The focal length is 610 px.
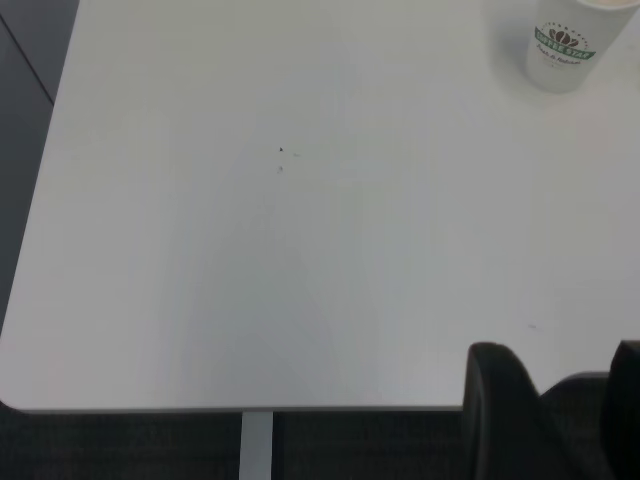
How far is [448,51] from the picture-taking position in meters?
0.625

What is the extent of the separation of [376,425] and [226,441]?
30.7 cm

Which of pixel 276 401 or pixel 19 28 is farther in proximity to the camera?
pixel 19 28

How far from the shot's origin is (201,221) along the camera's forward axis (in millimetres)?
540

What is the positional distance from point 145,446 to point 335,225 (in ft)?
2.975

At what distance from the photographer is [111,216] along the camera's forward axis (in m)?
0.542

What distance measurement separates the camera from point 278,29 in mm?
638

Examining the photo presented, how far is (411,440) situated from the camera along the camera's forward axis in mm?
1246

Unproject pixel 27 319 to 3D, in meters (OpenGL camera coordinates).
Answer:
(-0.242, -0.059, -0.500)

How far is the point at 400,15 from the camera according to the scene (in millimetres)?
646

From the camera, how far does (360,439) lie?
1.249 meters

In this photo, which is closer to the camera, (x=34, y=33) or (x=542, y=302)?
(x=542, y=302)

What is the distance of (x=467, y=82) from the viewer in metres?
0.608

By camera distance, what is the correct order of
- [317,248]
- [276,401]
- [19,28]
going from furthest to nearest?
[19,28]
[317,248]
[276,401]

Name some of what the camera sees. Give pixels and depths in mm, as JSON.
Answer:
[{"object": "cup", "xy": [570, 42], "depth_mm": 547}]

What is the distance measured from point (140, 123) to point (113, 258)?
0.142m

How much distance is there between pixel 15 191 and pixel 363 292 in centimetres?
77.2

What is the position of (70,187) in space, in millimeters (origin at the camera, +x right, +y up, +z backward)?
(-230, 54, -555)
